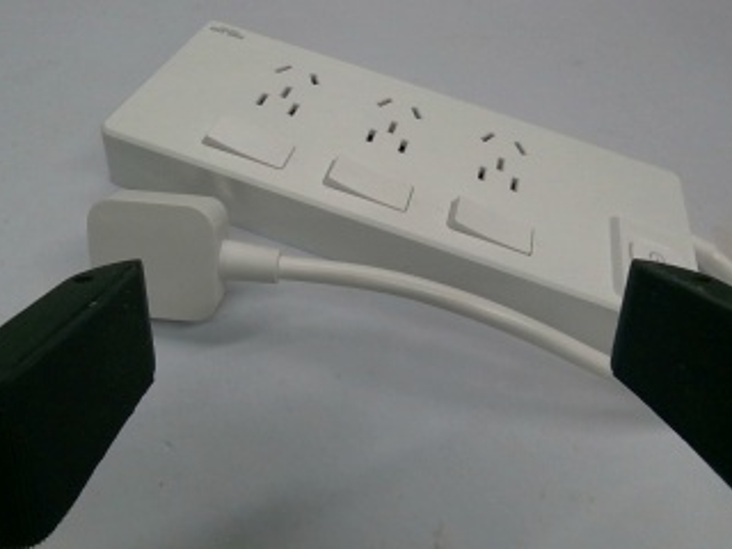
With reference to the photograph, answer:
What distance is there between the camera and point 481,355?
0.564ft

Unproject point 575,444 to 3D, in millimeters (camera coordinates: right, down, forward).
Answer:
(66, 54, 159)

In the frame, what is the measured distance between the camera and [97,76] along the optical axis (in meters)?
0.218

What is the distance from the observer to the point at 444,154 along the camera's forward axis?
19.0 centimetres

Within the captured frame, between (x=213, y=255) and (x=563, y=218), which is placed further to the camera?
(x=563, y=218)

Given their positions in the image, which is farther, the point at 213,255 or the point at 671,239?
the point at 671,239

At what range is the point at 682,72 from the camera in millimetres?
324

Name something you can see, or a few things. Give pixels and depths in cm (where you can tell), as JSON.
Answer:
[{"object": "white power strip", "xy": [403, 172], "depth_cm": 18.0}, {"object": "flat white plug", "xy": [154, 243], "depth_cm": 13.7}, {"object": "cord", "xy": [415, 289]}]

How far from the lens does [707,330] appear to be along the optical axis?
3.10 inches

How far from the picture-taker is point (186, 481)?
0.131m

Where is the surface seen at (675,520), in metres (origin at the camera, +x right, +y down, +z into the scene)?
(0.093, 0.074, 0.151)

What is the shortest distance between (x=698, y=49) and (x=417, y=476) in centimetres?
37.1

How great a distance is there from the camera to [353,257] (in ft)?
0.582

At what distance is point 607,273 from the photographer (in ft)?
0.557

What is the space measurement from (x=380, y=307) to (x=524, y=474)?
69 mm

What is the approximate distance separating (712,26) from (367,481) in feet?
1.421

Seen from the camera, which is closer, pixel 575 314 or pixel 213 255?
pixel 213 255

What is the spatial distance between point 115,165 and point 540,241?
154mm
